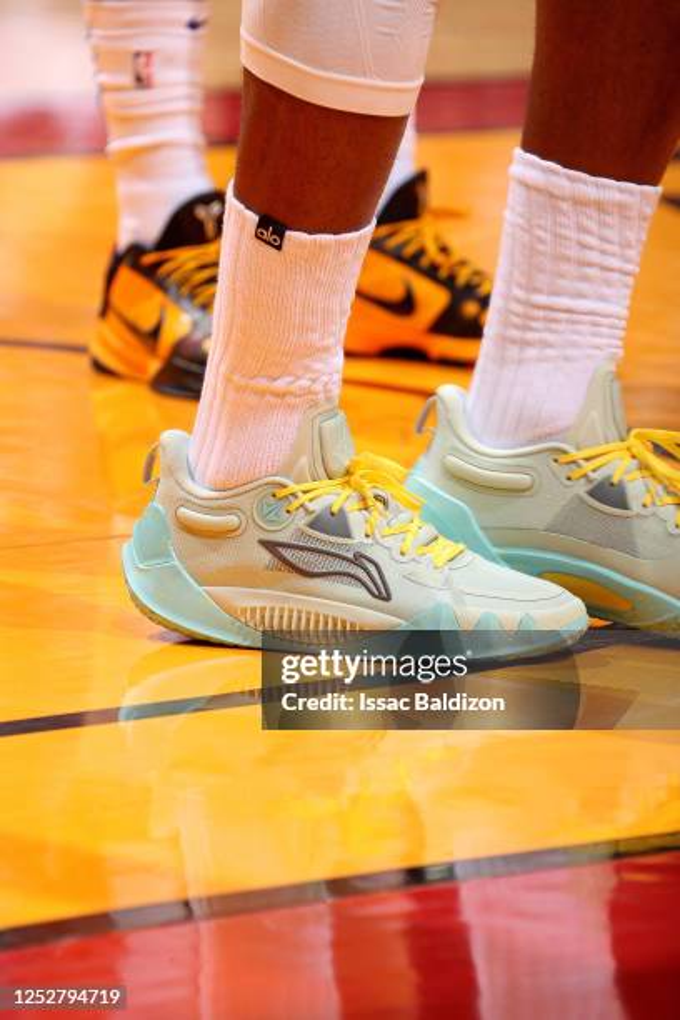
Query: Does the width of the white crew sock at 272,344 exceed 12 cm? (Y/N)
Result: N
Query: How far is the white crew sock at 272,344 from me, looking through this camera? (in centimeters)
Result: Approximately 180 cm
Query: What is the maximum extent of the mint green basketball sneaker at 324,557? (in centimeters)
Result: Approximately 30 cm
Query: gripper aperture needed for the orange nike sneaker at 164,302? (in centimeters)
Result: Approximately 10 cm
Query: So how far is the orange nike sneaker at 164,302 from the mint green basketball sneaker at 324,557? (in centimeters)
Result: Approximately 78 cm
